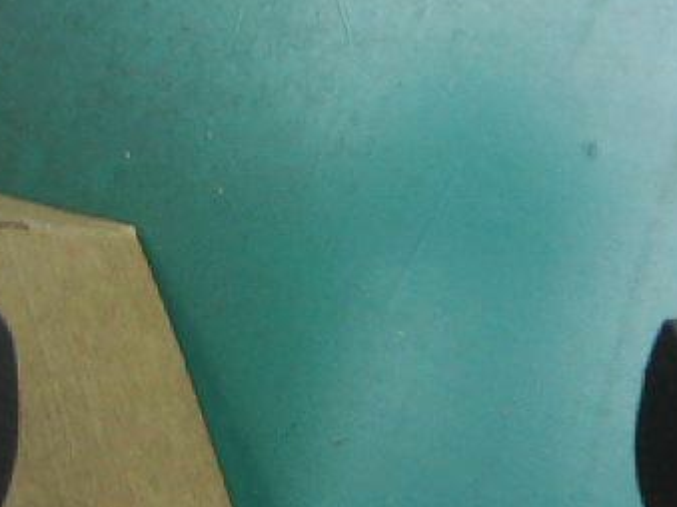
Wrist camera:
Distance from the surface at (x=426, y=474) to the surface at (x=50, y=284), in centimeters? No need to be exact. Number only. 12
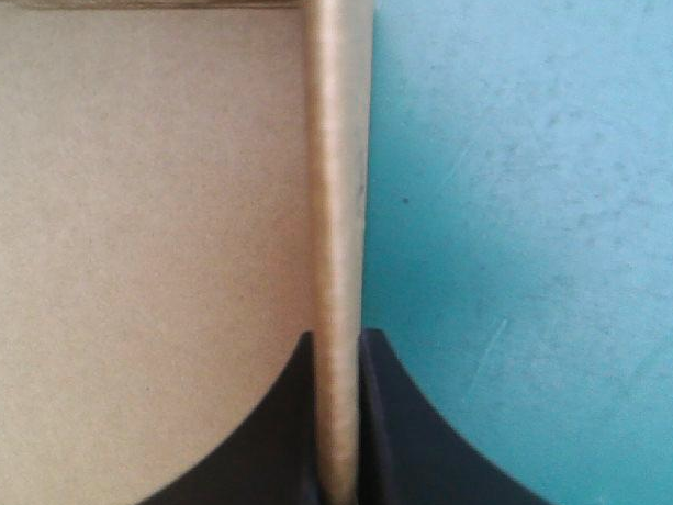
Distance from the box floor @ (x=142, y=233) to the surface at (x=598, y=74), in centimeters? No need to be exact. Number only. 14
